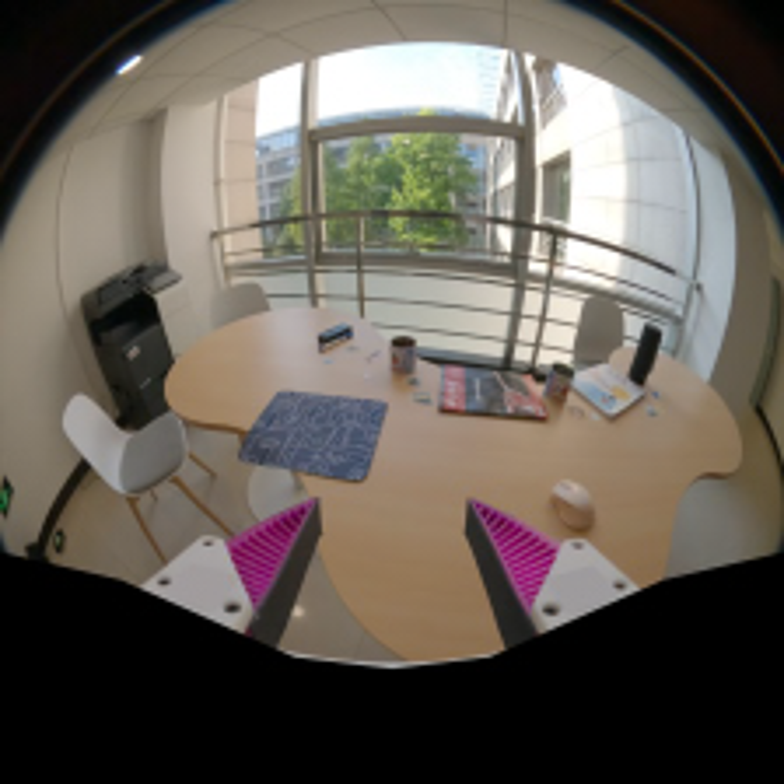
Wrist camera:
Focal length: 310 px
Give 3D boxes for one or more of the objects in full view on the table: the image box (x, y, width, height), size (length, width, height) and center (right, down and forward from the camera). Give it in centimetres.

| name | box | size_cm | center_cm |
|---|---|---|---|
| beige computer mouse | [553, 480, 42, 52] | [10.2, 6.1, 3.6] | [32.9, 20.8, 45.5] |

